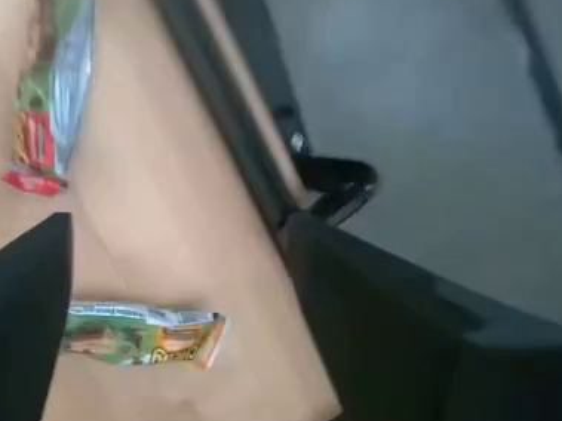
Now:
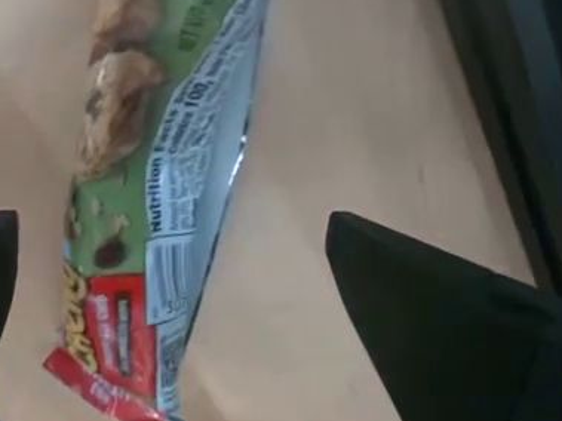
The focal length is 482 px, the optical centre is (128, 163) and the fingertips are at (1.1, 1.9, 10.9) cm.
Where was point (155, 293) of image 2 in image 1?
[53, 122]
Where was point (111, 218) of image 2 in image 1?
[36, 89]
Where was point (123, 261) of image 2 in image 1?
[41, 106]
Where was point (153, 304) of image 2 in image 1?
[53, 126]
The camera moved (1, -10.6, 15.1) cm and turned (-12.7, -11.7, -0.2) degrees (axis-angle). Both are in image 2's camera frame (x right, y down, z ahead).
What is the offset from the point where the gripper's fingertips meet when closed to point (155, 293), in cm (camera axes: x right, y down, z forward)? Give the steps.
In image 1: (53, 122)
Lens distortion: small
Corrected for the turn = (53, 122) rotated by (12.7, 11.7, 0.2) degrees = (152, 11)
Disparity in y = 11 − 293 = -282 px
Pixels from centre = 11 − 163 = -152 px
Depth = (focal length × move down − pixels from centre × move ahead) / disparity = (482 × (-10.6) − (-152) × 15.1) / (-282) = (-5109.2 − (-2295.2)) / (-282) = -2814 / (-282) = 10.0 cm
Right of the camera = (x − centre x) × depth / focal length = (155 − 128) × 10.0 / 482 = 0.6 cm
Down from the camera = (y − centre y) × depth / focal length = (293 − 163) × 10.0 / 482 = 2.7 cm
From the fingertips = (right, down, depth) − fingertips = (0.6, 2.7, 10.0) − (1.1, 1.9, 10.9) = (-0.5, 0.8, -0.9) cm
Would the fingertips close on that exact spot? yes
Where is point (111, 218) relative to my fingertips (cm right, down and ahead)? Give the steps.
In image 1: (36, 89)
Lens distortion: small
Corrected for the turn = (36, 89) rotated by (12.7, 11.7, 0.2) degrees = (134, -24)
Disparity in y = -24 − 218 = -242 px
Pixels from centre = -24 − 163 = -187 px
Depth = (focal length × move down − pixels from centre × move ahead) / disparity = (482 × (-10.6) − (-187) × 15.1) / (-242) = (-5109.2 − (-2823.7)) / (-242) = -2285.5 / (-242) = 9.4 cm
Right of the camera = (x − centre x) × depth / focal length = (111 − 128) × 9.4 / 482 = -0.3 cm
Down from the camera = (y − centre y) × depth / focal length = (218 − 163) × 9.4 / 482 = 1.1 cm
From the fingertips = (right, down, depth) − fingertips = (-0.3, 1.1, 9.4) − (1.1, 1.9, 10.9) = (-1.4, -0.8, -1.5) cm
Would the fingertips close on that exact spot? maybe
